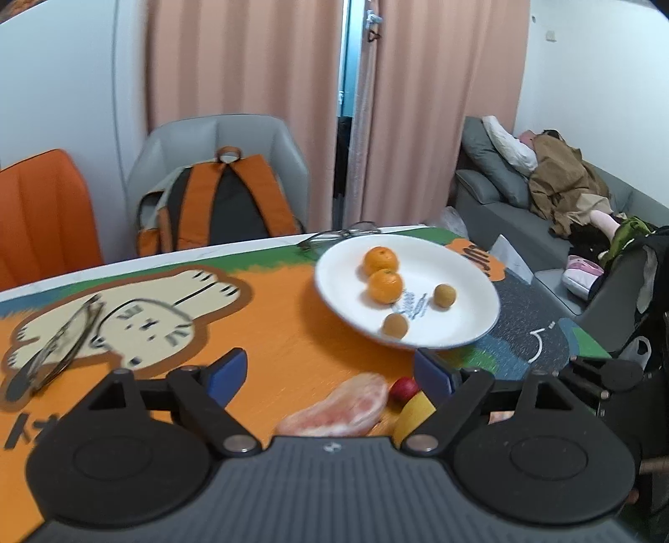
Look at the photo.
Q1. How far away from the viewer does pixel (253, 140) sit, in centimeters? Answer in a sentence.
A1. The depth is 72.9 cm.

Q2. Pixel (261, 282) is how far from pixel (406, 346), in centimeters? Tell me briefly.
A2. Roughly 19.7 cm.

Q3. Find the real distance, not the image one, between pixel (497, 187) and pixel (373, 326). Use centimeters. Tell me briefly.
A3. Around 190.9 cm.

